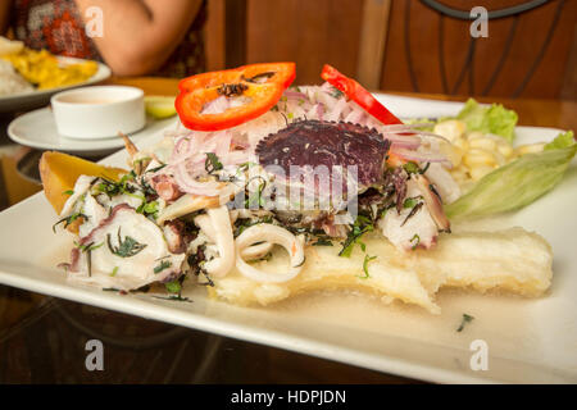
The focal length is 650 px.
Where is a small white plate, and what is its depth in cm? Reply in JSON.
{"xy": [51, 140], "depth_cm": 48.1}
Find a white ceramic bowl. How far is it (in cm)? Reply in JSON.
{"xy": [99, 112], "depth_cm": 47.9}
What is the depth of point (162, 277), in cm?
31.0
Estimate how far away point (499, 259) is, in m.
0.33
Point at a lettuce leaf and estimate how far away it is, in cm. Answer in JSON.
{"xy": [489, 119], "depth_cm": 50.0}
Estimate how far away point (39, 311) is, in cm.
31.4
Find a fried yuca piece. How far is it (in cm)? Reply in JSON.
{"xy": [409, 269], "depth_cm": 31.8}
